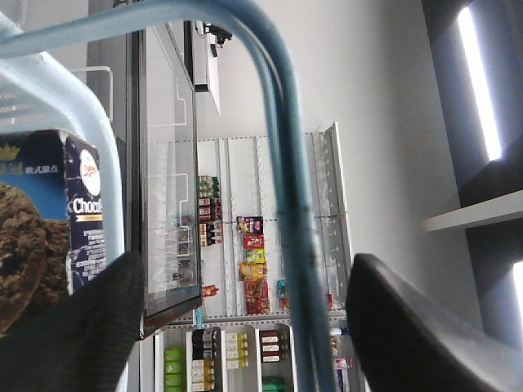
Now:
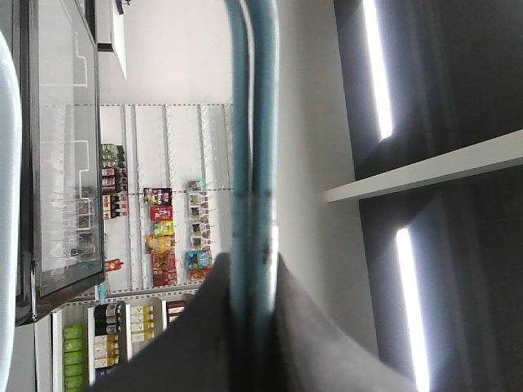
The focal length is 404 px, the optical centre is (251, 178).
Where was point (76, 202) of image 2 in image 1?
[176, 230]
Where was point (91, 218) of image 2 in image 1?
[189, 245]
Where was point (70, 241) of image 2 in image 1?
[171, 267]
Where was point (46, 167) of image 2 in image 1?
[152, 199]
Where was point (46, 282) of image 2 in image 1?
[151, 303]
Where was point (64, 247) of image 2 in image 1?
[166, 272]
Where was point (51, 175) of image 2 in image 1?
[155, 206]
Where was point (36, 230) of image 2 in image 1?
[143, 255]
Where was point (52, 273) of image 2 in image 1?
[155, 296]
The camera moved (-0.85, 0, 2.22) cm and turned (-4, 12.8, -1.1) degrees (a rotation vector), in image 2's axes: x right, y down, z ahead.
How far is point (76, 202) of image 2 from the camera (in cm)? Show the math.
Match in image 1: (176, 230)
Lens distortion: small
With the camera's turn undone = (176, 230) rotated by (4, -12.8, 1.1) degrees = (77, 202)
Shift in x = 77 − 76 = 1 px, too small to triangulate
Depth by eye ≈ 119.3 cm
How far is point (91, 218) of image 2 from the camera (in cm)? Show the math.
Match in image 1: (189, 245)
Lens distortion: small
With the camera's turn undone = (189, 245) rotated by (4, -12.8, 1.1) degrees = (92, 217)
Shift in x = 92 − 91 = 1 px, too small to triangulate
Depth by eye ≈ 138.2 cm
